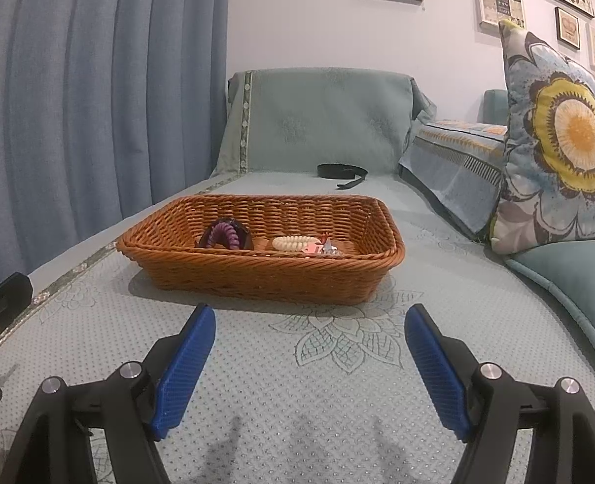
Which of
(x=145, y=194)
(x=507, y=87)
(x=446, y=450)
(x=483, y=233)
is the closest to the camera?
(x=446, y=450)

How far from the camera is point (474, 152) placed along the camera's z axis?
1.846 feet

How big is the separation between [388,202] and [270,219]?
0.381 meters

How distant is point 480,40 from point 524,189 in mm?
1294

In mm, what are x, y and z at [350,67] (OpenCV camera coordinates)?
(234, -798, 1214)

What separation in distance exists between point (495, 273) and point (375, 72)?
105.6 centimetres

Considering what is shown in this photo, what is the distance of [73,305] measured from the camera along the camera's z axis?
27.4cm

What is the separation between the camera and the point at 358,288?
0.900ft

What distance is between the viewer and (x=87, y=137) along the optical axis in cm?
57.9

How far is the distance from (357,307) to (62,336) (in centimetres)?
30.1

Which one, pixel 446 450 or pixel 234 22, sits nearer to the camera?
pixel 446 450

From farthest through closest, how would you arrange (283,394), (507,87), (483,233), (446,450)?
(483,233), (507,87), (283,394), (446,450)

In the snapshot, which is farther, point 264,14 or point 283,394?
point 264,14

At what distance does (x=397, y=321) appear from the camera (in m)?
0.263

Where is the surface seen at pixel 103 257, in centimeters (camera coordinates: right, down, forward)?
(-29.8, 2.5, 39.8)

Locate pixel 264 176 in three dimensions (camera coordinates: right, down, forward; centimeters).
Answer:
(-11.9, -23.4, 106.9)

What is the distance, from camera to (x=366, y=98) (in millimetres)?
1116

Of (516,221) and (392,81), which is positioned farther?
(392,81)

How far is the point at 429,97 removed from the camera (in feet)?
3.985

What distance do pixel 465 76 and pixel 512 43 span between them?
106.4 centimetres

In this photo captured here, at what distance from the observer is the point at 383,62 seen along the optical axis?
1.185 meters

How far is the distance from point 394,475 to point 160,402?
140mm

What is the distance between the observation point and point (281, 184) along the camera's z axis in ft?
3.007
